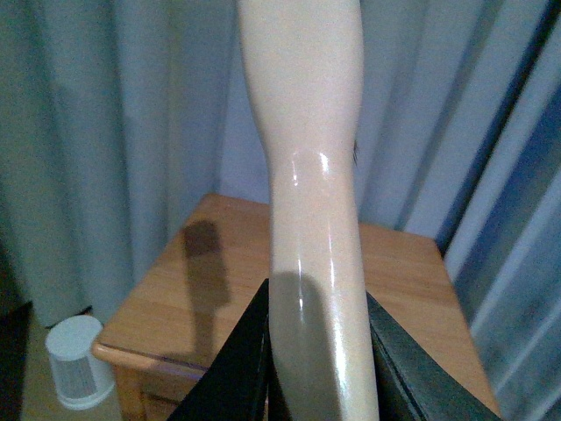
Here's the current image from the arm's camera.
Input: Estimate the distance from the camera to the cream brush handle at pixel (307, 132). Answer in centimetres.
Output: 8.9 centimeters
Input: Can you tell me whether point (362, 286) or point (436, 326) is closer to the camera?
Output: Point (362, 286)
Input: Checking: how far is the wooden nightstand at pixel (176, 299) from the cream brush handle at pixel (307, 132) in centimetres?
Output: 45.1 centimeters
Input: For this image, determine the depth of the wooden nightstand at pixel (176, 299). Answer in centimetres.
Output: 48.9 centimeters
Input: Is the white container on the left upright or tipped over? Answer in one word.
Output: Upright
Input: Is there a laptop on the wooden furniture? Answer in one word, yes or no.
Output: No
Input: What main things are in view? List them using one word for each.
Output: Curtains, furniture, container, gripper, handle
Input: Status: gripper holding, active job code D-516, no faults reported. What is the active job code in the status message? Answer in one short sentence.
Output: The active job code is D-516.
